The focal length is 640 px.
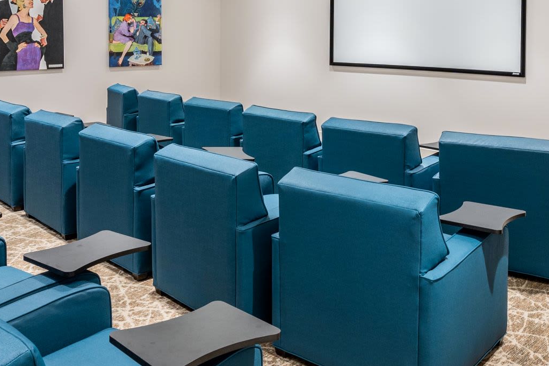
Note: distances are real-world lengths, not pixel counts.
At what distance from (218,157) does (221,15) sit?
8072 mm

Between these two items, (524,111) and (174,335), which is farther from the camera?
(524,111)

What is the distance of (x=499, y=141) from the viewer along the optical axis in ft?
12.8

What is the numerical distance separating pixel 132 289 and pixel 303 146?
189cm

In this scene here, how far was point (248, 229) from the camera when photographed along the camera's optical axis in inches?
117

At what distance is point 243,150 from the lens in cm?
478

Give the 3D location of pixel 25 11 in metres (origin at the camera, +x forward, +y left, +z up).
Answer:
(8.17, 3.30, 2.27)

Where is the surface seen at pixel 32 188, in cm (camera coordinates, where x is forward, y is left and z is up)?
(494, 190, -3)

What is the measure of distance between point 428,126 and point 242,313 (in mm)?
6648

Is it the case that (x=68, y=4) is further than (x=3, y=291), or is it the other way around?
(x=68, y=4)

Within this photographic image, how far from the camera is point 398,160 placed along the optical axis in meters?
4.25

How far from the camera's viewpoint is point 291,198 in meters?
2.69

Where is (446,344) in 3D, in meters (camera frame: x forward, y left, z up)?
(2.56, -0.67, -0.62)

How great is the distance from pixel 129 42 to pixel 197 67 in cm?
146

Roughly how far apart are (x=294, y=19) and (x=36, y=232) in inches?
231

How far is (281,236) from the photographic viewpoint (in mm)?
2797

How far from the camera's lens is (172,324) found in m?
1.77

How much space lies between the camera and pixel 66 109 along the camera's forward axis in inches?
348

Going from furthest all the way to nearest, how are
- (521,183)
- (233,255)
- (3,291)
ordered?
(521,183), (233,255), (3,291)

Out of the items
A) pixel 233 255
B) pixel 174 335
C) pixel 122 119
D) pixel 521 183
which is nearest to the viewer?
pixel 174 335

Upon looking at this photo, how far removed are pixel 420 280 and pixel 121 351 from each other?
113 centimetres

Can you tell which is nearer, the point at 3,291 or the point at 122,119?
the point at 3,291

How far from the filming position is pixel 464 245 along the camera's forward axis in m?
2.77
